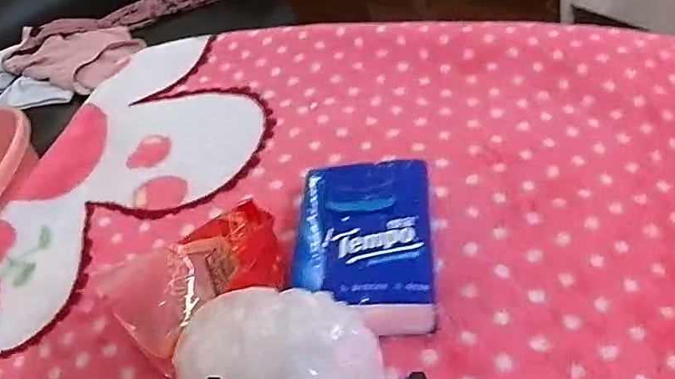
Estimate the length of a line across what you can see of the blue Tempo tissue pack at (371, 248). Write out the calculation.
Actual span: about 5.2 cm
Edge pixels: (294, 254), (431, 245)
Apparent span = sqrt((431 - 294)^2 + (254 - 245)^2) = 137 px
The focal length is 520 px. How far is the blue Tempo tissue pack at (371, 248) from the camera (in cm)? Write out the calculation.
Depth = focal length * actual span / apparent span = 520 * 5.2 / 137 = 19.7 cm
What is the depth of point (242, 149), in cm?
29.0
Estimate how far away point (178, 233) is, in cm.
26.0
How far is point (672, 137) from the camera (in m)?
0.22
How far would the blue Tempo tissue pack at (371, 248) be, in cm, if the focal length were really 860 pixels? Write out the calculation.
Depth = focal length * actual span / apparent span = 860 * 5.2 / 137 = 32.6 cm
